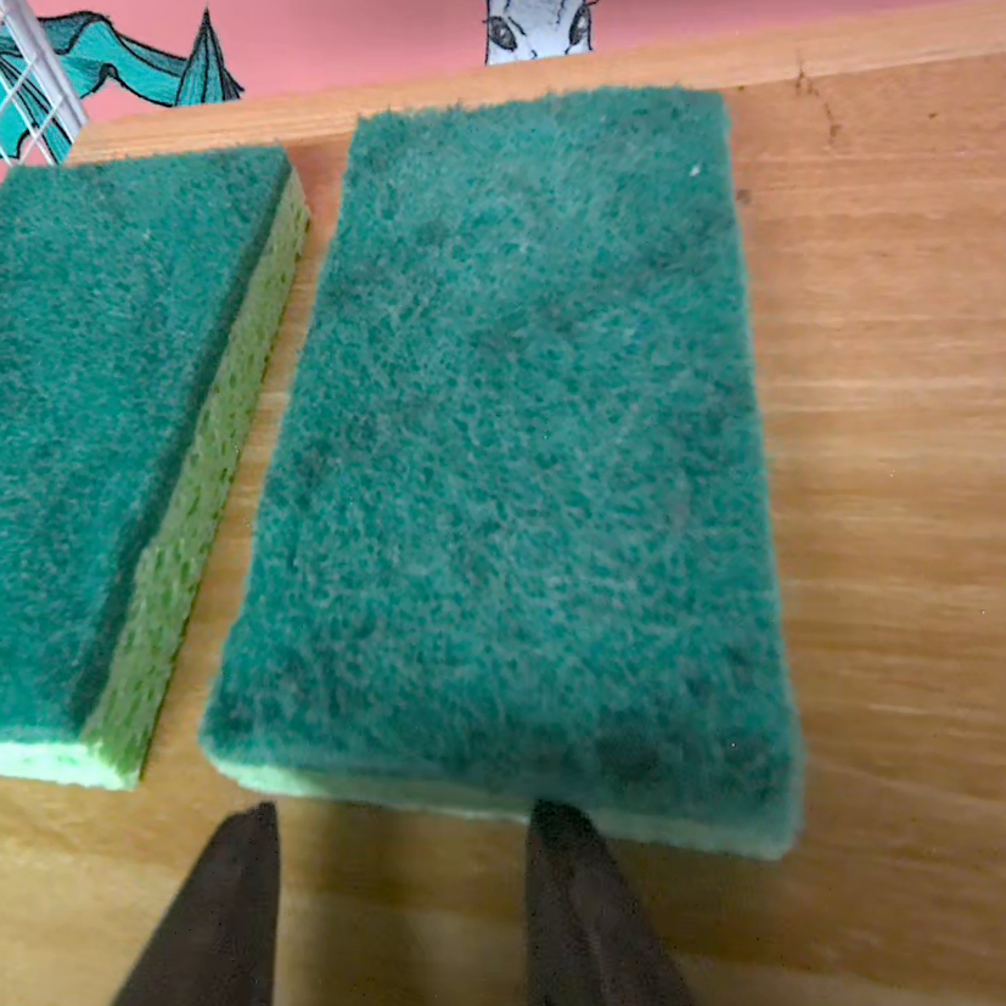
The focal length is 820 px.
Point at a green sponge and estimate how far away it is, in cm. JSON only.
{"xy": [506, 631], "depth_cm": 9.8}
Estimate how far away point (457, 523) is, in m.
0.11
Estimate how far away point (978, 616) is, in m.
0.10
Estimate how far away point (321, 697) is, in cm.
9.9
